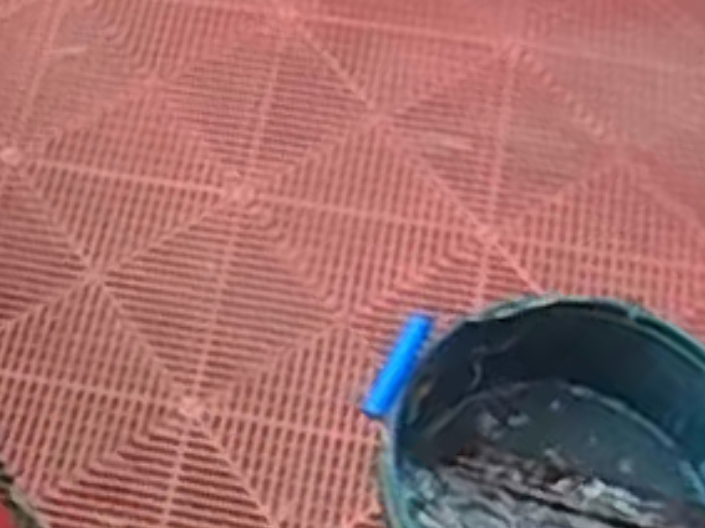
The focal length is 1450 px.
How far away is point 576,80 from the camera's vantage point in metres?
1.860

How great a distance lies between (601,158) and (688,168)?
0.336 feet

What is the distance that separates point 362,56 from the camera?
186.4 cm

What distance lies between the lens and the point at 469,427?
1.352 meters

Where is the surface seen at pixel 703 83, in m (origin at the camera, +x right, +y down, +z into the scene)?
(0.429, -0.222, 1.876)

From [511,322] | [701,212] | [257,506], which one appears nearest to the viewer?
[511,322]

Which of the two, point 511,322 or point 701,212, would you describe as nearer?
point 511,322

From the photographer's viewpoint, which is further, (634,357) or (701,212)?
(701,212)

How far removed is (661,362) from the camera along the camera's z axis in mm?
1312

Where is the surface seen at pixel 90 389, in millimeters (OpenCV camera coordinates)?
(-288, 139, 1577)

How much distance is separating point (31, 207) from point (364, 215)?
0.396m

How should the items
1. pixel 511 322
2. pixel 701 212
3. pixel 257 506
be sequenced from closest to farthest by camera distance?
pixel 511 322 → pixel 257 506 → pixel 701 212

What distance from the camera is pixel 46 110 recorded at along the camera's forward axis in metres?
1.790

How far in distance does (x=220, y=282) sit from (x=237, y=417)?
0.584ft

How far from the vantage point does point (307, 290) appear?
1672 mm

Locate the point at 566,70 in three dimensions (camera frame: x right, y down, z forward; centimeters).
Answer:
(26.3, -24.0, 187.0)

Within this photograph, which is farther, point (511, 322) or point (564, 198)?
point (564, 198)

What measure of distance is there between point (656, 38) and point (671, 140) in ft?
0.509

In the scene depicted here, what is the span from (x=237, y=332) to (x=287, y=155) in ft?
0.816

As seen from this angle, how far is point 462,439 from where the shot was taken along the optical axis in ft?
4.428

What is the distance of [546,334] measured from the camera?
1.309 meters

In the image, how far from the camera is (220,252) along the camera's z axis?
66.35 inches

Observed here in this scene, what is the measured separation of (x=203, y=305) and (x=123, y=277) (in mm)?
98
